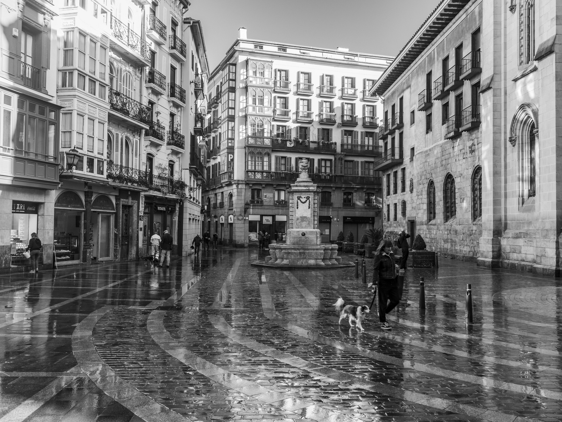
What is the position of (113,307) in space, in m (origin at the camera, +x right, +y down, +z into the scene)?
(-3.84, 2.21, 11.07)

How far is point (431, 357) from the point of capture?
686cm

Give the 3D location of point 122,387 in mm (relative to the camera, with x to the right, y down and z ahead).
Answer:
(-1804, 2009, 5485)

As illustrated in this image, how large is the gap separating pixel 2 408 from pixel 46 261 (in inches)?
713

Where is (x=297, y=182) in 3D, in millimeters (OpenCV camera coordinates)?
(837, -1462, 24806)

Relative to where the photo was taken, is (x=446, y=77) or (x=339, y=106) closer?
(x=446, y=77)

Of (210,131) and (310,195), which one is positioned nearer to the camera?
(310,195)

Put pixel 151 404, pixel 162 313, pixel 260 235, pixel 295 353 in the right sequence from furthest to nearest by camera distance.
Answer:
pixel 260 235 → pixel 162 313 → pixel 295 353 → pixel 151 404

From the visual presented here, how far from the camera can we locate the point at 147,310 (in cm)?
1079

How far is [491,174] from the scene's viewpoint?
2257 centimetres

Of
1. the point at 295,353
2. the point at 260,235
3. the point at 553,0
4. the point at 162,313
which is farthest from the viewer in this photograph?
the point at 260,235

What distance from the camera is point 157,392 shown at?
5345 millimetres

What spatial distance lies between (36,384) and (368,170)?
53044 mm

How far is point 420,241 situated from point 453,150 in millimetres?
10305

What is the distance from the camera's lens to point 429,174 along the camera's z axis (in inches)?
1374

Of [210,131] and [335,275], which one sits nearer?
[335,275]

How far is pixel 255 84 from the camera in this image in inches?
2094

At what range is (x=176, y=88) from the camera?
3451 cm

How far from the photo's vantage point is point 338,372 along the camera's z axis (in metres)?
6.14

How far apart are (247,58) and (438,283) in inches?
1683

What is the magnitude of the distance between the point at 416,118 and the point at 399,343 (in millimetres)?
33059

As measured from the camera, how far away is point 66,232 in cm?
2323

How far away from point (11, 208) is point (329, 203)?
38.5 meters
